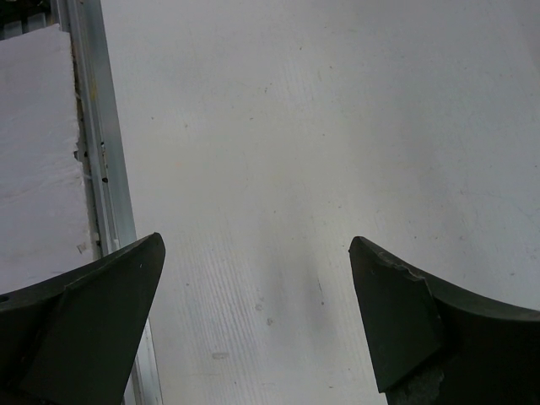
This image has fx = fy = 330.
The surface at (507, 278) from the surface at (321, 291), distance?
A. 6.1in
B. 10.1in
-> A
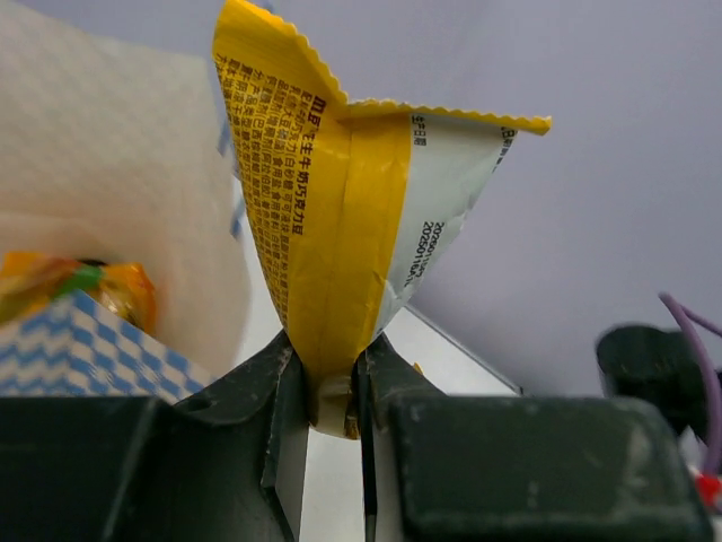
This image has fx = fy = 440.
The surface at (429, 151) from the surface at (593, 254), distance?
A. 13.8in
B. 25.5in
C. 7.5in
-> B
